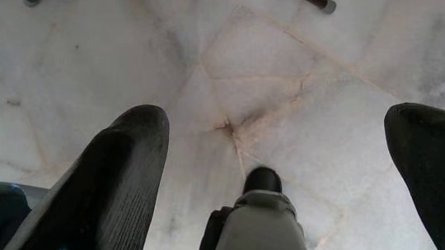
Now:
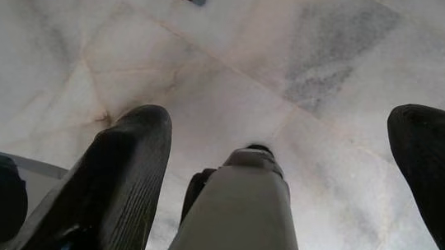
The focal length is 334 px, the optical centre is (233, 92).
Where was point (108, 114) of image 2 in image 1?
[229, 122]
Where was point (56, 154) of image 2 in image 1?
[173, 161]
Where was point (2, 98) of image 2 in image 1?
[112, 101]
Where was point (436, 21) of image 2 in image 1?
out of view
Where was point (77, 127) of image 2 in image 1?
[196, 134]
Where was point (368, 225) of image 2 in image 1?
out of view
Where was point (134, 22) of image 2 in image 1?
[256, 28]
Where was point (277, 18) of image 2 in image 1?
[408, 29]
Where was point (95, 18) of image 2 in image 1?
[213, 22]
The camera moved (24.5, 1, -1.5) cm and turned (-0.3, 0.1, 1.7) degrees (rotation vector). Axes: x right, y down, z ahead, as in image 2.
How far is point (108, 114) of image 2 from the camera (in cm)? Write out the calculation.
Same point in image 1: (229, 122)
Lens distortion: small
Corrected for the turn = (229, 122) rotated by (0.3, -0.1, -1.7) degrees = (229, 120)
Shift in x = 229 - 108 = 121 px
Pixels from centre = 229 - 233 = -4 px
Depth = (focal length · move right - pixels from centre · move ahead) / shift = (334 · 24.5 - (-4) · (-1.5)) / 121 = (8183 - 6) / 121 = 8177 / 121 = 67.6 cm
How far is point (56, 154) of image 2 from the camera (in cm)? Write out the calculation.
Same point in image 1: (173, 161)
Lens distortion: small
Corrected for the turn = (173, 161) rotated by (0.3, -0.1, -1.7) degrees = (175, 161)
Shift in x = 175 - 56 = 119 px
Pixels from centre = 175 - 233 = -58 px
Depth = (focal length · move right - pixels from centre · move ahead) / shift = (334 · 24.5 - (-58) · (-1.5)) / 119 = (8183 - 87) / 119 = 8096 / 119 = 68.0 cm
